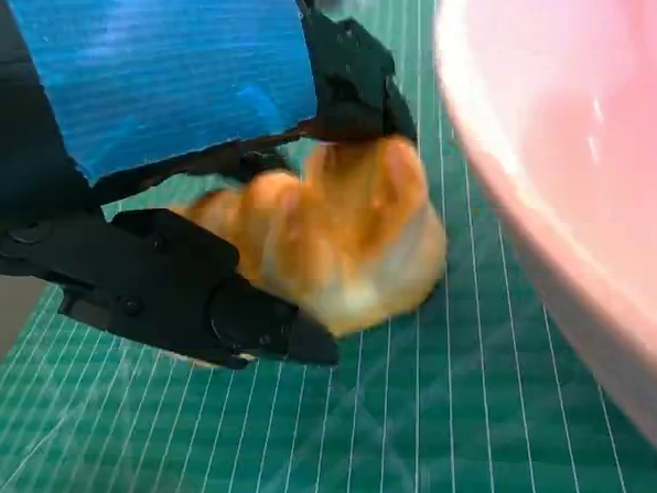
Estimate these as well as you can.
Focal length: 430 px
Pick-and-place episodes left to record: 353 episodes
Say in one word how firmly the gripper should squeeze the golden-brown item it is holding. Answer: Gently
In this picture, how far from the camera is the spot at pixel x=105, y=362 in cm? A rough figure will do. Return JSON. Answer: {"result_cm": 19}
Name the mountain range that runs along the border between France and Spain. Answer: The Pyrenees
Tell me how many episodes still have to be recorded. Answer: There are 353 episodes left to record.
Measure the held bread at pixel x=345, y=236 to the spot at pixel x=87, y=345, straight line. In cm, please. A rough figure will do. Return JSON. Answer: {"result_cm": 14}
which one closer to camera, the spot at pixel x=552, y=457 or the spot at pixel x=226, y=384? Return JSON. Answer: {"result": "spot at pixel x=552, y=457"}
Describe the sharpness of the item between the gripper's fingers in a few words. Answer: Blurry, with soft edges
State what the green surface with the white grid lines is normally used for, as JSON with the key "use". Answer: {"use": "protecting a work surface while cutting"}
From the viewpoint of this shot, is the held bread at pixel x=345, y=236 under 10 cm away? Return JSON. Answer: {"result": false}
